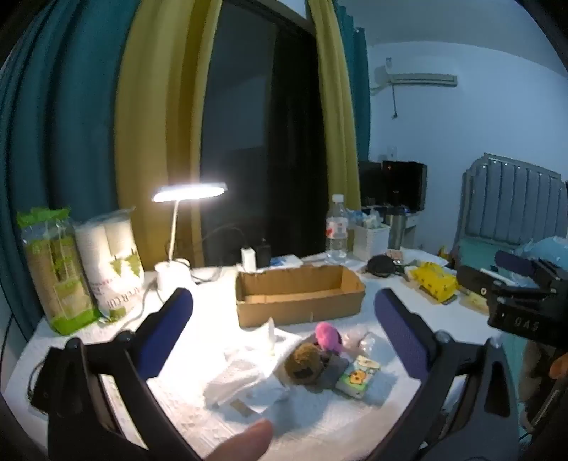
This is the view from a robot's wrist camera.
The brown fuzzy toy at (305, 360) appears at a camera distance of 25 centimetres.
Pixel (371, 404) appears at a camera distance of 21 centimetres.
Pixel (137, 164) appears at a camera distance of 49 centimetres.
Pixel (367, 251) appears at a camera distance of 66 centimetres.
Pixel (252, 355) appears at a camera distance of 25 centimetres.
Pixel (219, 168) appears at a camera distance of 91 centimetres.
